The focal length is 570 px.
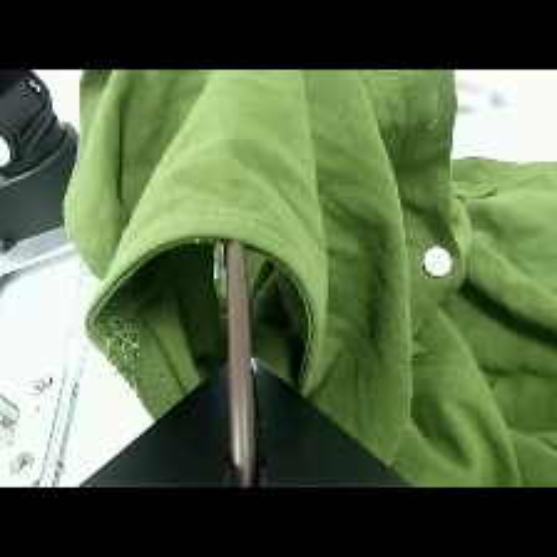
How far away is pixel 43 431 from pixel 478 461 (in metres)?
0.332

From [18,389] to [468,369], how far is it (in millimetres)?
388

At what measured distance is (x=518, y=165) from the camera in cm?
46.6

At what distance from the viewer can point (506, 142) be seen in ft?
1.583

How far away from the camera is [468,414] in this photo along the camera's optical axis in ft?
0.983

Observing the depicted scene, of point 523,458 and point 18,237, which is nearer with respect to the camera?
point 523,458

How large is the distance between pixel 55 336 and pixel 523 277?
40.6cm

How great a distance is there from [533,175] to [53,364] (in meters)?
0.438

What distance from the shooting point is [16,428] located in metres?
0.477

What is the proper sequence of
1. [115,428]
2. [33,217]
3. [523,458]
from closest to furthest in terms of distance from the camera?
[523,458] < [115,428] < [33,217]

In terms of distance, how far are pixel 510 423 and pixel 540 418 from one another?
0.050ft

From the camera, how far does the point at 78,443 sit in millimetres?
443

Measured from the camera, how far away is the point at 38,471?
427mm

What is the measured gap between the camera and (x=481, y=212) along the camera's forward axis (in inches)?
16.97

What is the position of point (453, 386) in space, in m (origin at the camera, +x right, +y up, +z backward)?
(0.117, -0.043, -0.316)

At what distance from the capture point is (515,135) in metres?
0.483

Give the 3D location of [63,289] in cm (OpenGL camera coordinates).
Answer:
(-18.6, 2.0, -59.6)

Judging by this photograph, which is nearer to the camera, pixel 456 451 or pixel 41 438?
pixel 456 451

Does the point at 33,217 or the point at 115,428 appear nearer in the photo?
the point at 115,428

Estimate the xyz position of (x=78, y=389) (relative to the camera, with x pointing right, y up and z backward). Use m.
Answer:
(-0.140, -0.068, -0.487)

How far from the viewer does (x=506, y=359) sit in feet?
1.139

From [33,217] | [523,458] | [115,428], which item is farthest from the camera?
[33,217]

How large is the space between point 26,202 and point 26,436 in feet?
0.927
